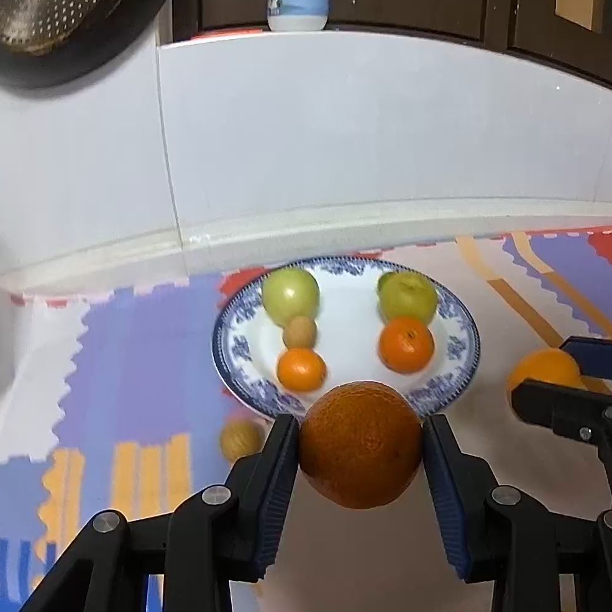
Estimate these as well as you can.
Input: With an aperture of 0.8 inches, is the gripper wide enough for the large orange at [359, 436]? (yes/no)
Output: No.
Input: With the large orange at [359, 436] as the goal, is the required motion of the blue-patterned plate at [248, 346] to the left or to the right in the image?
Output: Right.
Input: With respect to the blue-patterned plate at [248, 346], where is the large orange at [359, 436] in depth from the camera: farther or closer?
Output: Closer.
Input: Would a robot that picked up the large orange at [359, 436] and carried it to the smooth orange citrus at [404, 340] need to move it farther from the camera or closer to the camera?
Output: Farther.
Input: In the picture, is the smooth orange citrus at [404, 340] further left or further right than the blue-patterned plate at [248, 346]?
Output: Right.
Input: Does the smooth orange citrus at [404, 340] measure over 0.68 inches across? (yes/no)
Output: Yes.
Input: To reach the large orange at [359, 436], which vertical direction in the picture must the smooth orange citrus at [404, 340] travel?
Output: Down.
